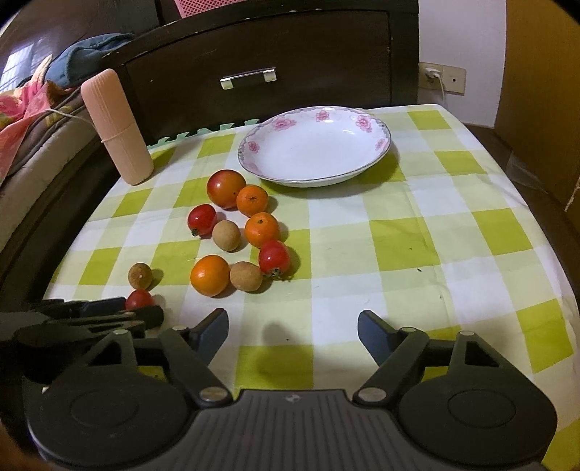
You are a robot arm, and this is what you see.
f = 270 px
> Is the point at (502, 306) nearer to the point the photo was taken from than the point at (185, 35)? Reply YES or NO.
YES
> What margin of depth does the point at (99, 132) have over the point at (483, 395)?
239 mm
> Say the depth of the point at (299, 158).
321 mm
